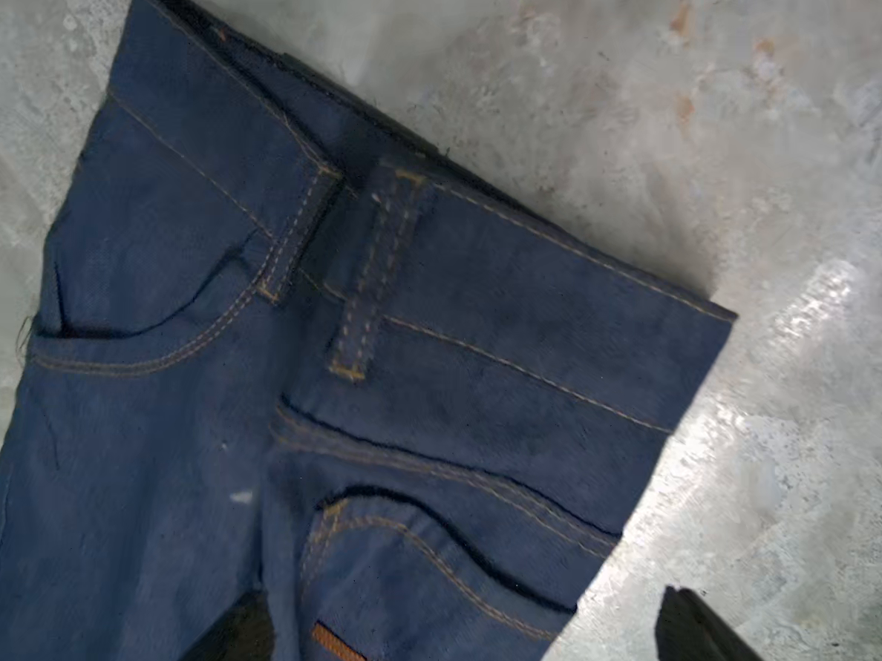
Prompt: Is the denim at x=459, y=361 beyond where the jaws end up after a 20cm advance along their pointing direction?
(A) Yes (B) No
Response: (B)

